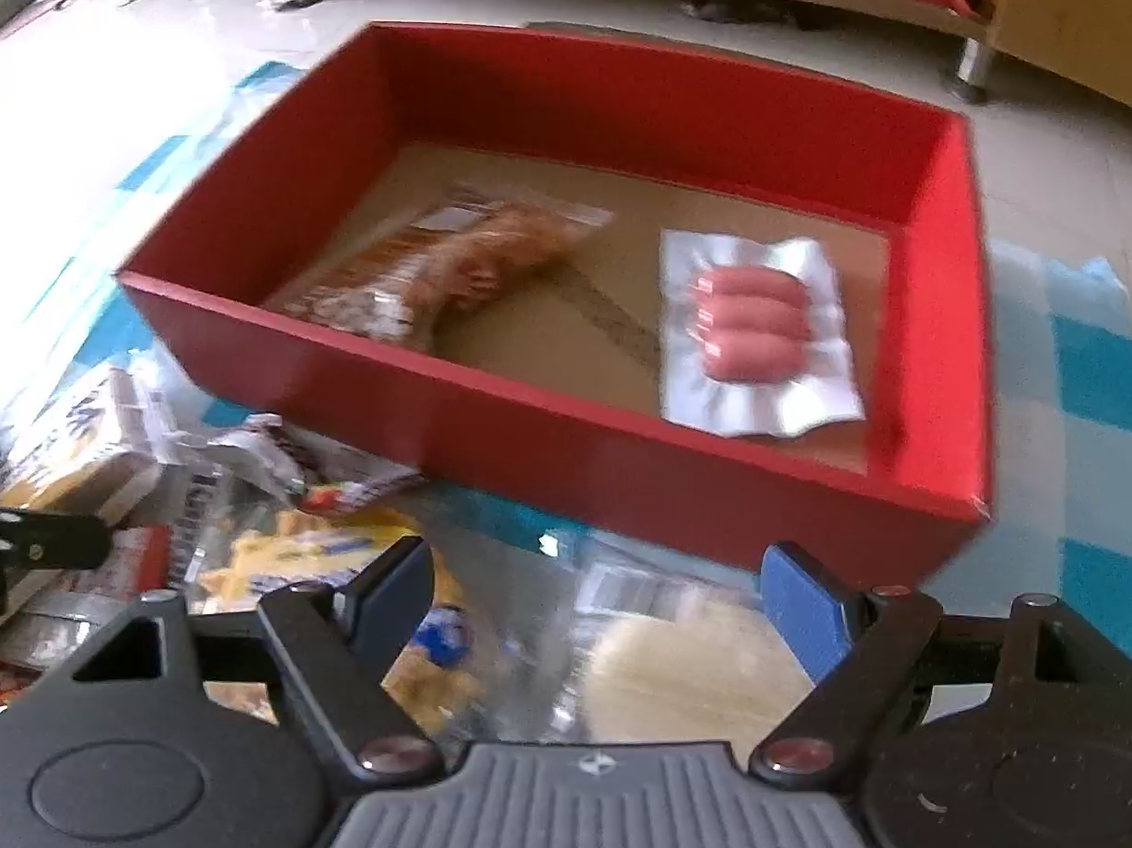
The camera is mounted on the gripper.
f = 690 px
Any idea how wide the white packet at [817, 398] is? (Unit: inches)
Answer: roughly 2.7in
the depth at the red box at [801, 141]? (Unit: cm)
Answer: Maybe 27.3cm.
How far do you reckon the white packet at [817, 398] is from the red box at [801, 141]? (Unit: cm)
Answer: About 12.0cm, straight-line.
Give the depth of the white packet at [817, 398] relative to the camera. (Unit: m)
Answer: I'd say 0.227m.
